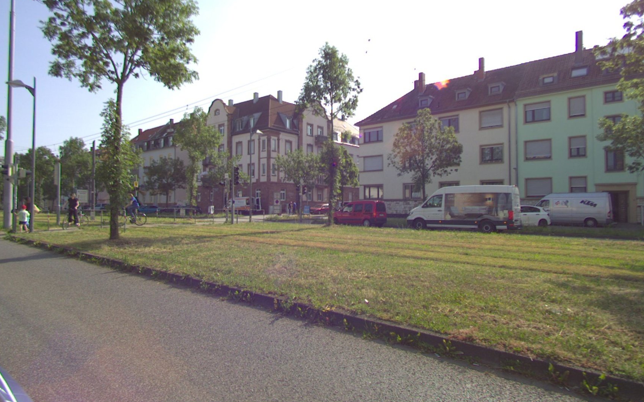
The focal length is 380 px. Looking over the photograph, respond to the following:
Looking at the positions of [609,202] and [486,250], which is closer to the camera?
[486,250]

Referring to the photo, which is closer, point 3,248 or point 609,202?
point 3,248

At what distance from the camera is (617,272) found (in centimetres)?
709

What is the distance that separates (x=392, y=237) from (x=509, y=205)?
819cm

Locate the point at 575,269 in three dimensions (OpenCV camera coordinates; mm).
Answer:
(4809, 1256, 7530)

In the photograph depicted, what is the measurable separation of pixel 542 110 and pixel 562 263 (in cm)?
3434

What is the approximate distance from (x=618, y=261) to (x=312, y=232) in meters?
11.2

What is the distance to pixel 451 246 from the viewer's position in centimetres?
1164

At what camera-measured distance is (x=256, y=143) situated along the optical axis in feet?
177

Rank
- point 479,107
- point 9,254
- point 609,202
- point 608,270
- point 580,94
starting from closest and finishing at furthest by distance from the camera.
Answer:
point 608,270
point 9,254
point 609,202
point 580,94
point 479,107

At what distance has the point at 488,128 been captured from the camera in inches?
1384

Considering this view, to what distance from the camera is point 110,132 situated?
1097cm

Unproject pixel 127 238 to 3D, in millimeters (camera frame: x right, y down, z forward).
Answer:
(-7238, 1351, 13646)

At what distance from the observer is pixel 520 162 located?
3335 cm

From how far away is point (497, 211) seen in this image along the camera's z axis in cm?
1975

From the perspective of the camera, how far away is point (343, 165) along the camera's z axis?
65.7 ft

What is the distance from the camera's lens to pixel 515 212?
764 inches

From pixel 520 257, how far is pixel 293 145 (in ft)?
162

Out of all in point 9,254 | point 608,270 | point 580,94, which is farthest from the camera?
point 580,94

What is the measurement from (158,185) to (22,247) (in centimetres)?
4051

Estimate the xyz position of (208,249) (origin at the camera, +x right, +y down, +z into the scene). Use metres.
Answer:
(-3.15, 1.30, 10.28)

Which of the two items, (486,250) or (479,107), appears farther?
(479,107)

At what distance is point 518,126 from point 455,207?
56.2 feet
